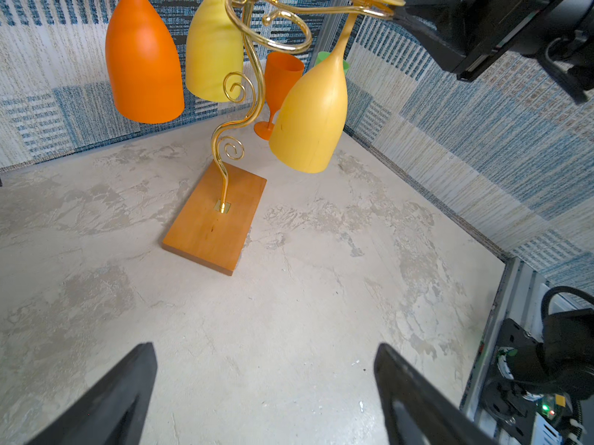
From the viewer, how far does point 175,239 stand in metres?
0.375

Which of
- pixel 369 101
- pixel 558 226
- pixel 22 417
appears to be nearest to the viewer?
pixel 22 417

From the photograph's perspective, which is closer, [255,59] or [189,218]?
[255,59]

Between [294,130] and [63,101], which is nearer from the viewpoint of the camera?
[294,130]

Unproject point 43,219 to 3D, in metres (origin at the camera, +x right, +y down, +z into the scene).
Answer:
(-0.392, -0.004, 0.335)

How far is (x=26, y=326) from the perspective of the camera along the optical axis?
0.265 m

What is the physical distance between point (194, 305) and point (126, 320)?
89 millimetres

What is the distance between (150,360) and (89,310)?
1.039 feet

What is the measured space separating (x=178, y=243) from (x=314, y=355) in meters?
0.260

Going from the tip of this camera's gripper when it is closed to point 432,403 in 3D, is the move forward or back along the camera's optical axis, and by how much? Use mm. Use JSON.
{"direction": "back", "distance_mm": 19}

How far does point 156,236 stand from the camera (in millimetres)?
387

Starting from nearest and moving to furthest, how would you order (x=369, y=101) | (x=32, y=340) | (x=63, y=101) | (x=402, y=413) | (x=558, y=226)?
1. (x=402, y=413)
2. (x=32, y=340)
3. (x=63, y=101)
4. (x=558, y=226)
5. (x=369, y=101)

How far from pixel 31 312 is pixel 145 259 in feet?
0.468

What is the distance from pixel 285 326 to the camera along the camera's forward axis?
388 millimetres

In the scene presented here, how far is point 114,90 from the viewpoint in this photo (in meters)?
0.253

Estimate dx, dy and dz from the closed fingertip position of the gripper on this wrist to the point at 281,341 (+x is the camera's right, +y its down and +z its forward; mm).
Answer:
(-12, 115, 279)

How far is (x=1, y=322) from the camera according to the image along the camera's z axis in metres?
0.258

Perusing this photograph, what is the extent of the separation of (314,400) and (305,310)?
0.369 ft

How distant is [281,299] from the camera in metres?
0.409

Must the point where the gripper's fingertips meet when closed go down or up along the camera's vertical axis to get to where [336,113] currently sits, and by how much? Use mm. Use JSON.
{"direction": "up", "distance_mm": 160}

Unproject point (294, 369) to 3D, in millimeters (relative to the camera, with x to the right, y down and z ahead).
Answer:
(-7, 193, 359)

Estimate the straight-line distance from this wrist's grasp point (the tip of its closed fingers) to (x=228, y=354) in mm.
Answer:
283

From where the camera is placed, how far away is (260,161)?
576 millimetres

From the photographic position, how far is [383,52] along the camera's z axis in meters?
0.686

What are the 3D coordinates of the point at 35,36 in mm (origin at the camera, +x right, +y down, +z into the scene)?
(-376, -251, 302)

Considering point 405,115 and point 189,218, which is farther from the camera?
point 405,115

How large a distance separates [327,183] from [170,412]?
0.496 meters
